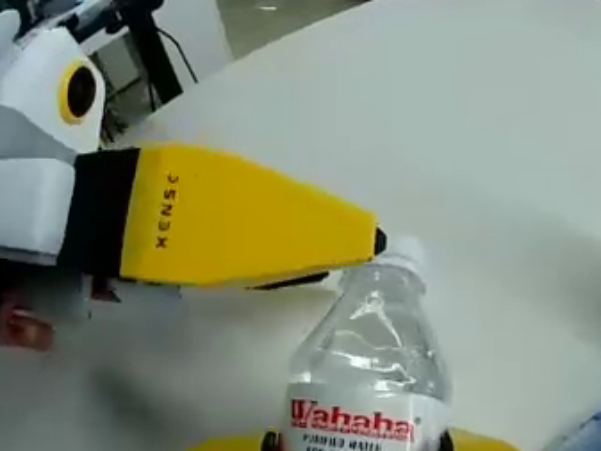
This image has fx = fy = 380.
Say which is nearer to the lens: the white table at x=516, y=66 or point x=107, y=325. Point x=107, y=325
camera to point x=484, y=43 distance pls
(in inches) About 14.1 inches
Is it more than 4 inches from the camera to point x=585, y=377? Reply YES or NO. YES
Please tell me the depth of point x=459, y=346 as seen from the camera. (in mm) About 153 millimeters
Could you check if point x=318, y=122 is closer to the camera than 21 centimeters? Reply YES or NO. NO
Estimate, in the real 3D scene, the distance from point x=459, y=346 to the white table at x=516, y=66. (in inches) About 12.2 inches
